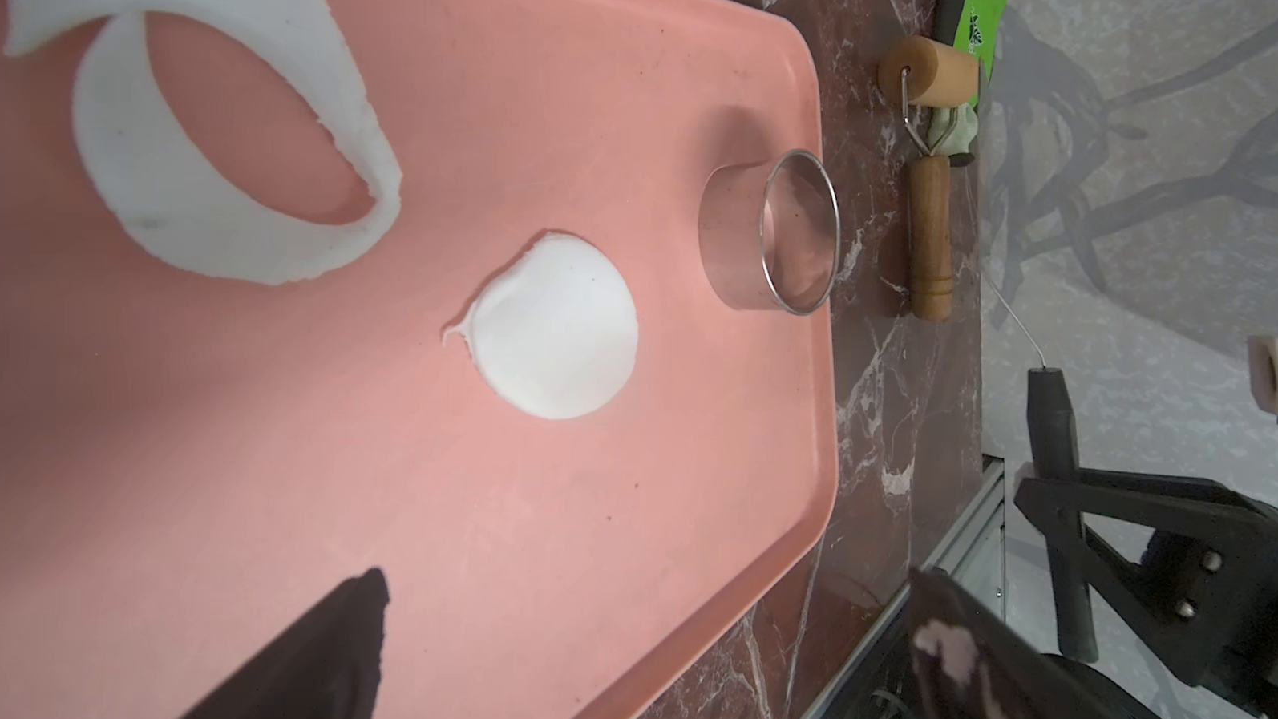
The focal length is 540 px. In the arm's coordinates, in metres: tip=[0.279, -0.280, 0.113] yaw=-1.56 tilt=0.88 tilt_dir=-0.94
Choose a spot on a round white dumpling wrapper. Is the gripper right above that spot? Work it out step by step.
Round white dumpling wrapper: pixel (555, 327)
Going straight down, the gripper lands at: (421, 475)
Gap right in the picture: about 0.044 m
Gap up in the picture: about 0.041 m
Picture right, in the arm's axes = (cos(yaw), sin(yaw)) = (cos(-1.56), sin(-1.56)) = (0.011, -1.000)
Picture up, in the arm's axes = (-sin(yaw), cos(yaw)) = (1.000, 0.011)
Move = gap right * picture right + gap up * picture up = 0.044 * (0.011, -1.000) + 0.041 * (1.000, 0.011) = (0.041, -0.044) m
Goal = tip + move = (0.279, -0.280) + (0.041, -0.044) = (0.320, -0.324) m
Length of the move = sqrt(0.041^2 + (-0.044)^2) = 0.060 m
Lined up (within 0.02 m)? 0.060 >= 0.02, so no
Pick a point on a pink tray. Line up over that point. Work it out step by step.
Pink tray: pixel (543, 570)
Going straight down, the gripper lands at: (421, 475)
Gap right in the picture: about 0.044 m
Gap up in the picture: about -0.042 m
Picture right, in the arm's axes = (cos(yaw), sin(yaw)) = (cos(-1.56), sin(-1.56)) = (0.011, -1.000)
Picture up, in the arm's axes = (-sin(yaw), cos(yaw)) = (1.000, 0.011)
Move = gap right * picture right + gap up * picture up = 0.044 * (0.011, -1.000) + (-0.042) * (1.000, 0.011) = (-0.042, -0.044) m
Goal = tip + move = (0.279, -0.280) + (-0.042, -0.044) = (0.237, -0.324) m
Length of the move = sqrt((-0.042)^2 + (-0.044)^2) = 0.061 m
Lined up to begin with (within 0.02 m)? 0.061 >= 0.02, so no
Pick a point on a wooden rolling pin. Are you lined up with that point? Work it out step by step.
Wooden rolling pin: pixel (928, 219)
Going straight down, the gripper lands at: (421, 475)
Gap right in the picture: about 0.368 m
Gap up in the picture: about 0.104 m
Picture right, in the arm's axes = (cos(yaw), sin(yaw)) = (cos(-1.56), sin(-1.56)) = (0.011, -1.000)
Picture up, in the arm's axes = (-sin(yaw), cos(yaw)) = (1.000, 0.011)
Move = gap right * picture right + gap up * picture up = 0.368 * (0.011, -1.000) + 0.104 * (1.000, 0.011) = (0.108, -0.367) m
Goal = tip + move = (0.279, -0.280) + (0.108, -0.367) = (0.387, -0.647) m
Length of the move = sqrt(0.108^2 + (-0.367)^2) = 0.383 m
Lined up (within 0.02 m)? 0.383 >= 0.02, so no
